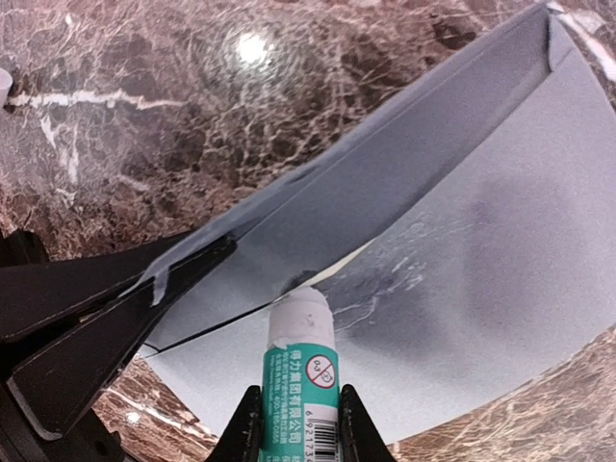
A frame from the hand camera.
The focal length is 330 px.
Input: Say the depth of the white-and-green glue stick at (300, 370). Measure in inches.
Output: 3.3
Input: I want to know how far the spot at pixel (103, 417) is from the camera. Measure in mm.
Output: 185
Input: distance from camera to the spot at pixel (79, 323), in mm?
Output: 68
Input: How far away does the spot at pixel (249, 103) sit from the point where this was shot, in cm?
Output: 10.0
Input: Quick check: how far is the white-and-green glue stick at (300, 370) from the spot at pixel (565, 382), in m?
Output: 0.114
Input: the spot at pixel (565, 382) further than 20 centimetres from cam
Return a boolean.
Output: False
